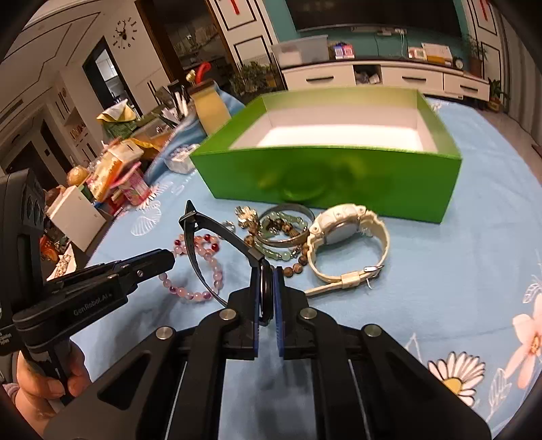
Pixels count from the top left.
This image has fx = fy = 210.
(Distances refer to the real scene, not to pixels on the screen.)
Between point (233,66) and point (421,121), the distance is 219.9 centimeters.
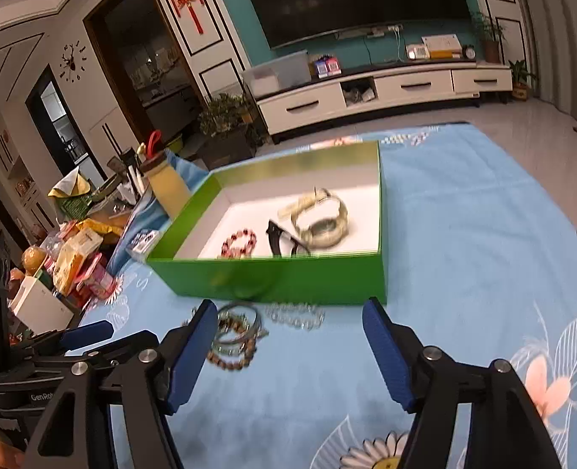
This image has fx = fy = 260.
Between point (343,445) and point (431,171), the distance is 37.3 centimeters.
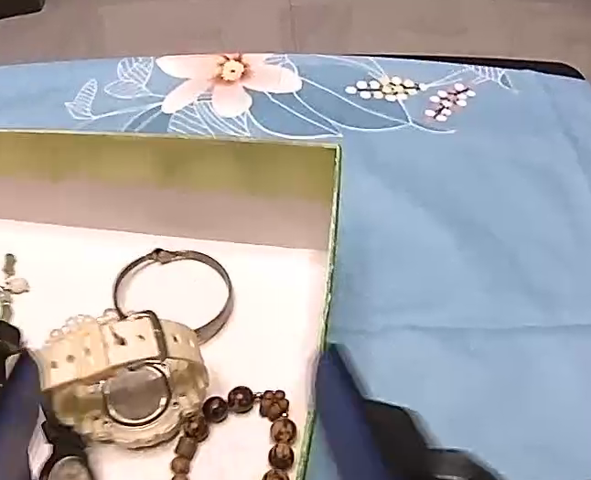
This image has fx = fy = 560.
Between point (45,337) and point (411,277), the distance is 19.3 centimeters.
